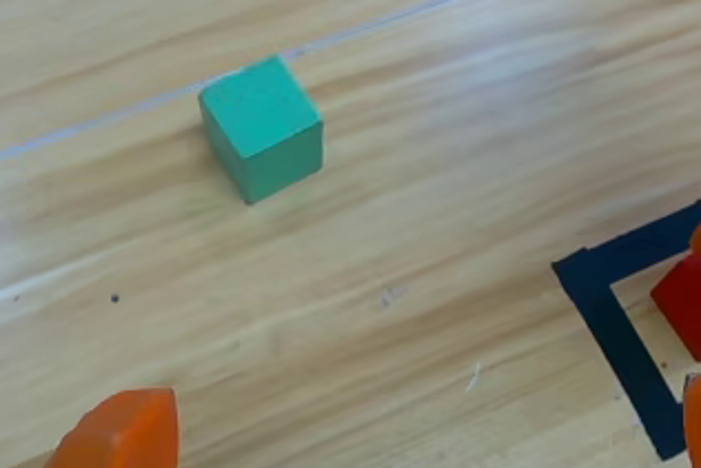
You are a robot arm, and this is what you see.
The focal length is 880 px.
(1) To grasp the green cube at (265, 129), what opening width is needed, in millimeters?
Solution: 52 mm
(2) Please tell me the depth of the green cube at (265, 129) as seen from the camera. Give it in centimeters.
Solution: 37.5 cm
